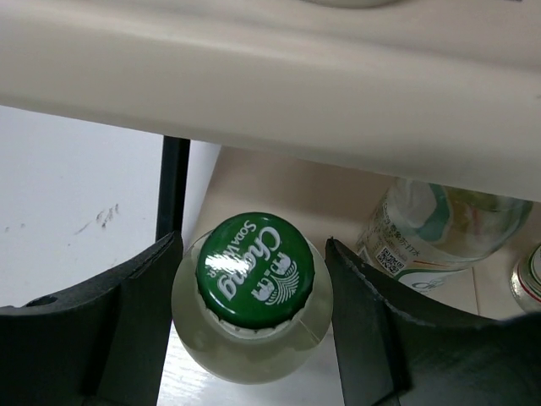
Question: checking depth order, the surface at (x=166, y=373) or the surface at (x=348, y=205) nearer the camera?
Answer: the surface at (x=166, y=373)

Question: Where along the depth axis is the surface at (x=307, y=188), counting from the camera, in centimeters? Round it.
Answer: 29 cm

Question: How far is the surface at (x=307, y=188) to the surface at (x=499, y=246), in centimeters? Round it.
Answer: 16 cm

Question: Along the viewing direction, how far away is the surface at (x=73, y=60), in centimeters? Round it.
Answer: 7 cm

